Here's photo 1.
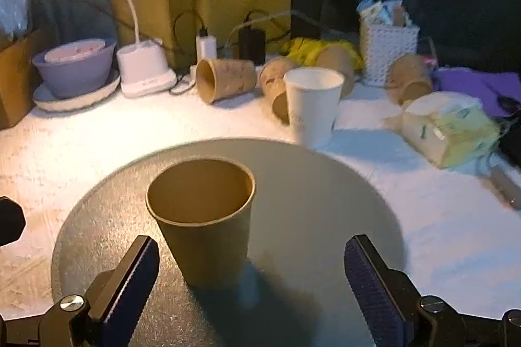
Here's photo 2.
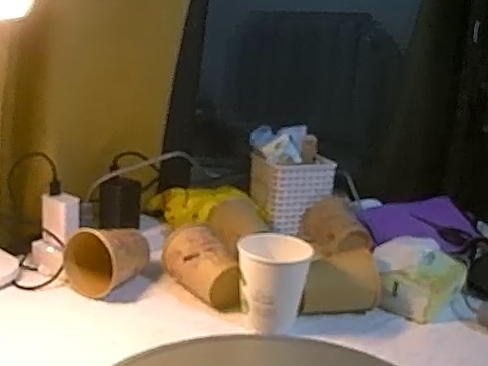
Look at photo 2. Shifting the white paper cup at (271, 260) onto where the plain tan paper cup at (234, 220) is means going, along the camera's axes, 4.6 centimeters to the left, 4.8 centimeters up and 18.3 centimeters forward.
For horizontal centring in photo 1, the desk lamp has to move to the right.
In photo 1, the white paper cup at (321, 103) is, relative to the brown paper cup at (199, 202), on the right.
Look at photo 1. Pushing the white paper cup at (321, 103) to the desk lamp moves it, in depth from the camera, farther
